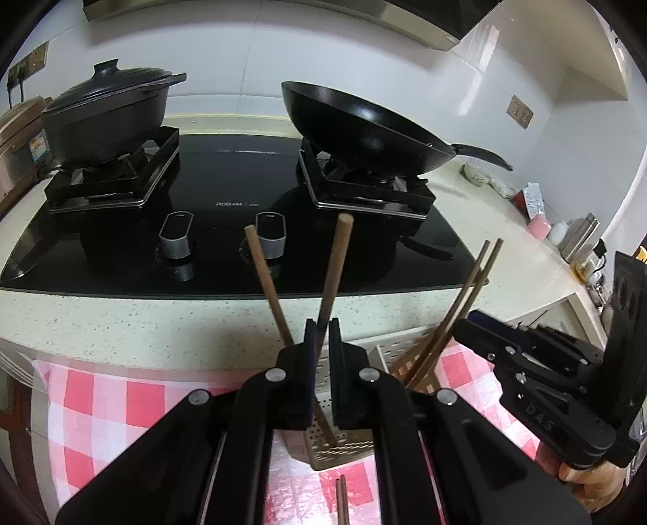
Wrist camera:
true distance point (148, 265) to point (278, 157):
0.332 m.
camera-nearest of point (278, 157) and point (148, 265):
Point (148, 265).
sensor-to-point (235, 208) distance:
0.318 m.
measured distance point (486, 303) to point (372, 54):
0.639 m.
